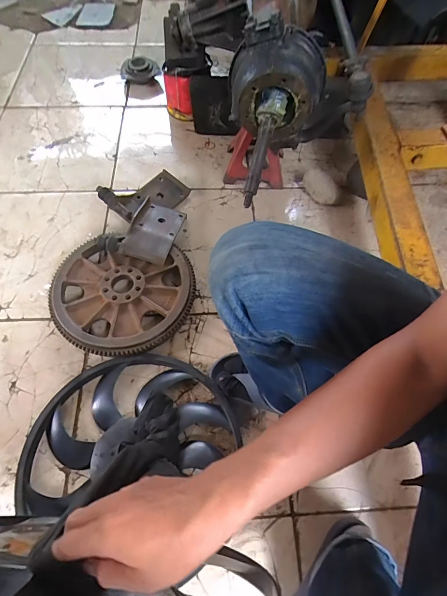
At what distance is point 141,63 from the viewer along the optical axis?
1.12m

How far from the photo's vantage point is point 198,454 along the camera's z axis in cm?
63.1

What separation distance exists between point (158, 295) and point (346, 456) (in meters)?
0.56

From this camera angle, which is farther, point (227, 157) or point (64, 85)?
point (64, 85)

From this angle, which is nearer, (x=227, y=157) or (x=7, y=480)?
(x=7, y=480)

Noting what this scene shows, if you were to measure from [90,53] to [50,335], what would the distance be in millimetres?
1059

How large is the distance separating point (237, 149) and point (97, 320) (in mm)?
645

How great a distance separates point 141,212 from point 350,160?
0.68 meters

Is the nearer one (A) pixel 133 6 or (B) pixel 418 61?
(B) pixel 418 61

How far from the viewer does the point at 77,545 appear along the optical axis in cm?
25.1

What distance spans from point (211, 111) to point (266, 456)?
3.239 ft

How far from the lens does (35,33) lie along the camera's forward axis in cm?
127.5

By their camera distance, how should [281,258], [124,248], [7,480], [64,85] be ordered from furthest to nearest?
[64,85]
[124,248]
[7,480]
[281,258]

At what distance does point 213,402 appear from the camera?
2.245 ft

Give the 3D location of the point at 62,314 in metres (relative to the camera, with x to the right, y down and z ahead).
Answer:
(-0.341, 0.034, 0.712)

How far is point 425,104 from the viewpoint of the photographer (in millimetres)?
1103

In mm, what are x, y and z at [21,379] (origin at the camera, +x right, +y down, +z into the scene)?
(-419, 169, 697)

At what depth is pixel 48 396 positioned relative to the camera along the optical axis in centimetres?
68.6

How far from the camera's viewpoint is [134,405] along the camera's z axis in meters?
0.68

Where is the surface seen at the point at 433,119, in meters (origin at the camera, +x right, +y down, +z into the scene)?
(0.700, -0.594, 1.119)

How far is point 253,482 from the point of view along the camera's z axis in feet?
0.85

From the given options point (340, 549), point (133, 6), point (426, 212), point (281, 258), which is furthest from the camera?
point (133, 6)

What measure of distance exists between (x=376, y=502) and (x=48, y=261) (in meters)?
0.88
